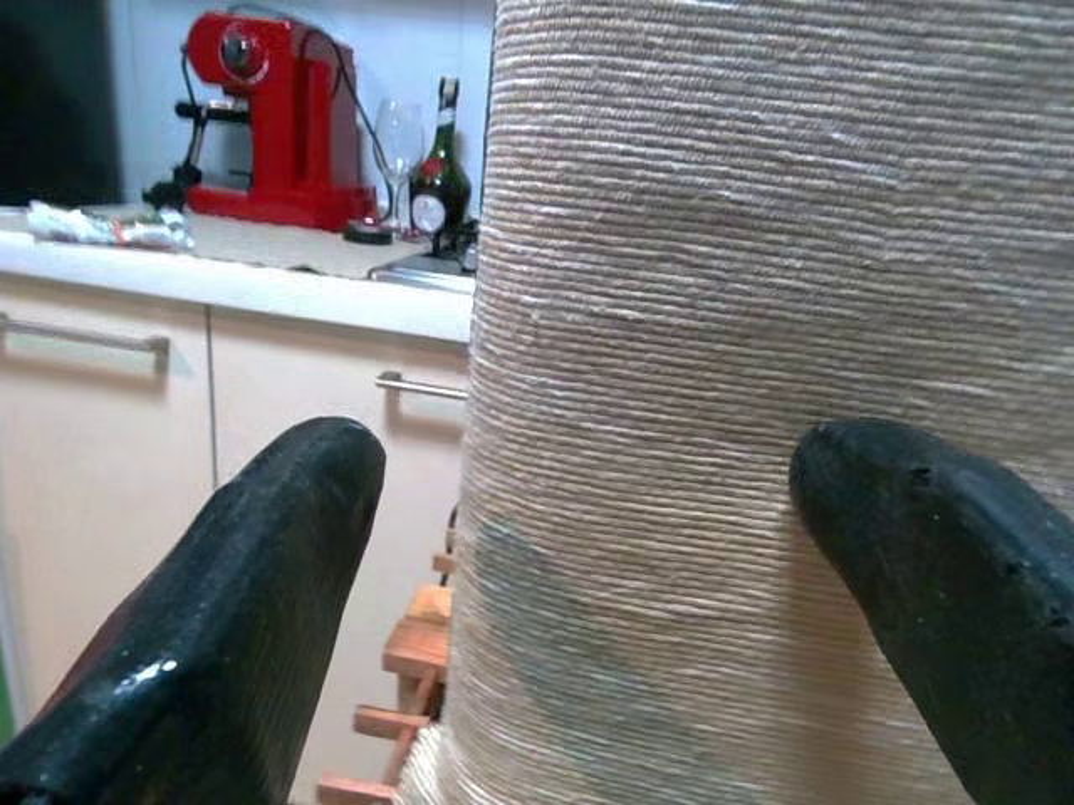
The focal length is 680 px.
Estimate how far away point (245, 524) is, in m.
0.068
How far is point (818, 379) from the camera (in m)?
0.099
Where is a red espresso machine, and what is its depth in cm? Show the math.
Location: (286, 76)
Endpoints: (176, 112), (356, 129)
Size in pixels = √((356 - 176)² + (129 - 112)²) = 181 px
True size ≈ 25.0 cm
Depth = focal length · true size / size in pixels = 680 · 25.0 / 181 = 93.9 cm
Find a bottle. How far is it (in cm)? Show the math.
Location: (438, 188)
Endpoints: (441, 81), (441, 235)
Size in pixels = 235 - 81 = 154 px
True size ≈ 22.0 cm
Depth = focal length · true size / size in pixels = 680 · 22.0 / 154 = 97.1 cm
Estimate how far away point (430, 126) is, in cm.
96.8
